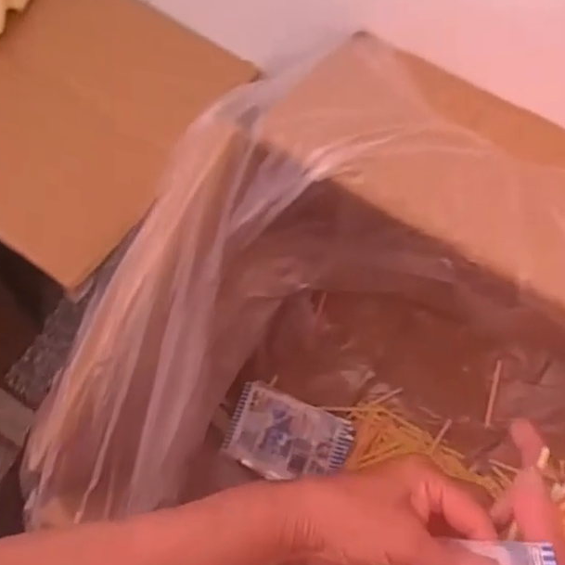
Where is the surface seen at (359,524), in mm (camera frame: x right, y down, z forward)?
(42, 132, 328)

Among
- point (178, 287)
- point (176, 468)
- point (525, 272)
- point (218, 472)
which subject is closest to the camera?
point (525, 272)

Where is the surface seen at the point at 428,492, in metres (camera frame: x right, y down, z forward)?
(0.083, 0.119, 0.341)

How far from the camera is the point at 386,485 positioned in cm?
33.8

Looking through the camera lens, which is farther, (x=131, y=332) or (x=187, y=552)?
(x=131, y=332)

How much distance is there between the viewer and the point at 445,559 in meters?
0.322

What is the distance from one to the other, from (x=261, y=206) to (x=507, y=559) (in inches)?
9.19

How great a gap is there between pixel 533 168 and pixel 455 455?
31.4cm

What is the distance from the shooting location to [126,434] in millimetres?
352

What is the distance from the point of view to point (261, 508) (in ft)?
1.079

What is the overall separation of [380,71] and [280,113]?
76 millimetres

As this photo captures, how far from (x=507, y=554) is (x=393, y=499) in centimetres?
6.4

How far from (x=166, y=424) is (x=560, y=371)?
36.2cm

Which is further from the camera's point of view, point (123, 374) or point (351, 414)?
point (351, 414)

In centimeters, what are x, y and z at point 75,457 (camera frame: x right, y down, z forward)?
(-12.4, 10.5, 36.0)

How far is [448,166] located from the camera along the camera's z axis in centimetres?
32.3

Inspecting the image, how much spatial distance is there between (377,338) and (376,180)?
0.926 ft

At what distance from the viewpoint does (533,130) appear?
14.44 inches

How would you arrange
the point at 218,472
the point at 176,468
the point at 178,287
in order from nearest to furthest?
the point at 178,287 → the point at 176,468 → the point at 218,472

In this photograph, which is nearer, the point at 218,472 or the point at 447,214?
the point at 447,214

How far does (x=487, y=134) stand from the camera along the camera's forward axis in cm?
34.9

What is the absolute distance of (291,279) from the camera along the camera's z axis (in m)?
0.434

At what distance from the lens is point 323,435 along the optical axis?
0.550 metres
